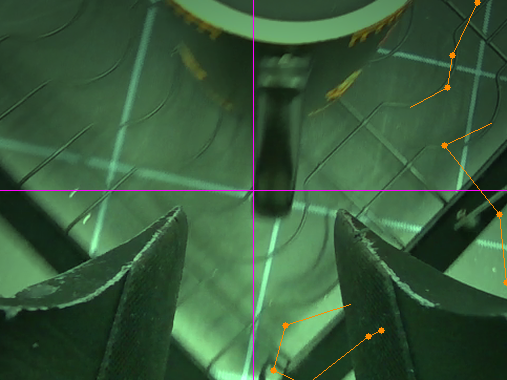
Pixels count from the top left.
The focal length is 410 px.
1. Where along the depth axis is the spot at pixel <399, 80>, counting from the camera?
Roughly 10.1 in.
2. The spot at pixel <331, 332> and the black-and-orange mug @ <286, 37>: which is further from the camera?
The spot at pixel <331, 332>.
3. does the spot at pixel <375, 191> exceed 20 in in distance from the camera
Nope.
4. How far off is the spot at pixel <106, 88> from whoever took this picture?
Roughly 9.9 in.
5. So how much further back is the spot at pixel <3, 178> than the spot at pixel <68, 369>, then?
Roughly 5.9 in.
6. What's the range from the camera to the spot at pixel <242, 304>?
Roughly 9.8 in.
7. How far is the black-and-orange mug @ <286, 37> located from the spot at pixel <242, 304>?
Roughly 6.8 in.
